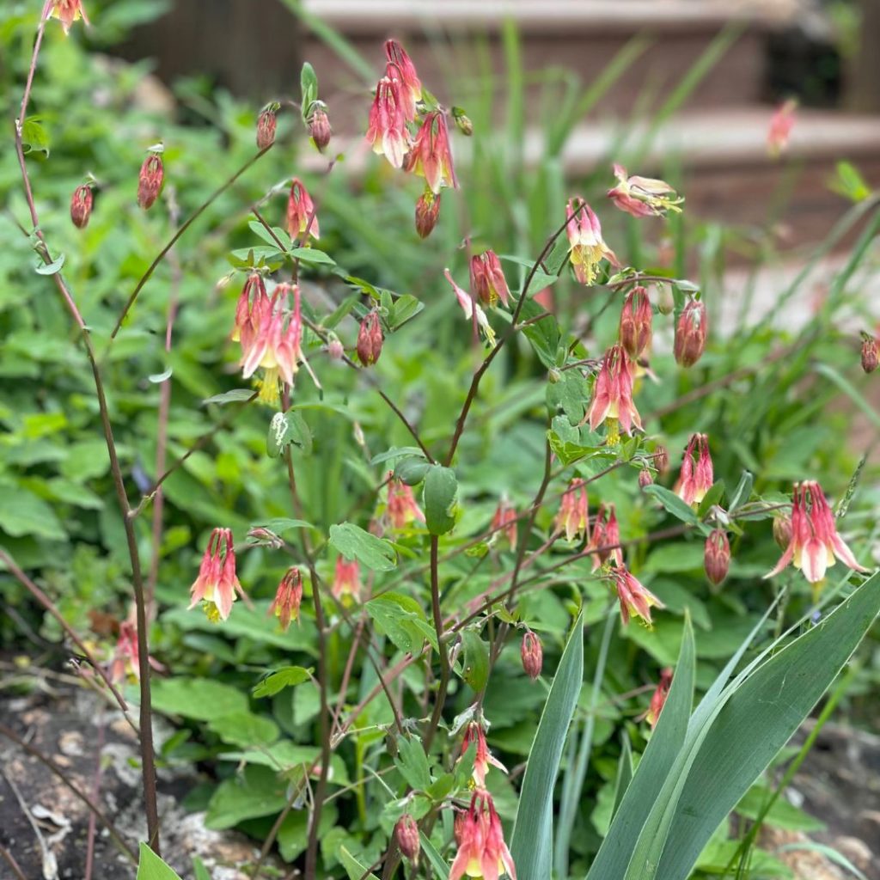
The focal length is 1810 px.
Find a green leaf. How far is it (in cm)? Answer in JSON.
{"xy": [440, 499], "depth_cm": 57.4}
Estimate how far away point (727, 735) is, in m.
0.636
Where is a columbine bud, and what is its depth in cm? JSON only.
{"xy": [690, 333], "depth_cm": 59.5}
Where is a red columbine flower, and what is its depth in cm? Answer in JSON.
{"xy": [271, 336], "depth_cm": 55.3}
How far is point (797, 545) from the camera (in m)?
0.605
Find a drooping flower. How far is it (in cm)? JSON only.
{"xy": [813, 536], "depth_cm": 60.2}
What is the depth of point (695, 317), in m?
0.594
